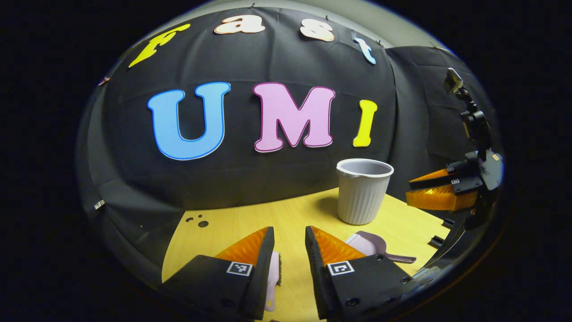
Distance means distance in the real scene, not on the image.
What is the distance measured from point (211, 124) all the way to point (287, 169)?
34.8cm

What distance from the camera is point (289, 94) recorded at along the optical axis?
45.2 centimetres

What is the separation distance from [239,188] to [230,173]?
0.08m

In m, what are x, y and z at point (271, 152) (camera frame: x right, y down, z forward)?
(-0.051, -0.045, 0.528)

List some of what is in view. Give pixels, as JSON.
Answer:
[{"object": "ribbed grey bin", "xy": [363, 190]}, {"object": "yellow table", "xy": [304, 214]}, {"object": "dustpan", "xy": [371, 246]}, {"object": "pale lilac broom", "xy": [272, 279]}]

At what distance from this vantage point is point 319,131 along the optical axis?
1.800 feet

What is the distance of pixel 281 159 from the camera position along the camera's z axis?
1.806ft

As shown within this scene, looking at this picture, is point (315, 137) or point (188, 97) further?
point (315, 137)

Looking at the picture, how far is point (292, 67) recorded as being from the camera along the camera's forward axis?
41.0cm

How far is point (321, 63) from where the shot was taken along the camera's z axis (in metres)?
0.43

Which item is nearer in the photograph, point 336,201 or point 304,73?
point 304,73

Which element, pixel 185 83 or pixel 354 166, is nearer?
pixel 185 83

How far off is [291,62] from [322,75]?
142mm

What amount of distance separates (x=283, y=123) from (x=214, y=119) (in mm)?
242

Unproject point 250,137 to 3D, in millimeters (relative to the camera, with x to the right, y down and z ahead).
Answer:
(-121, -104, 480)

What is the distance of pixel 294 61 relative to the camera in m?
0.40

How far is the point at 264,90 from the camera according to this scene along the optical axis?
1.384 feet

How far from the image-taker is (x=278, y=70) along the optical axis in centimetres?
40.1
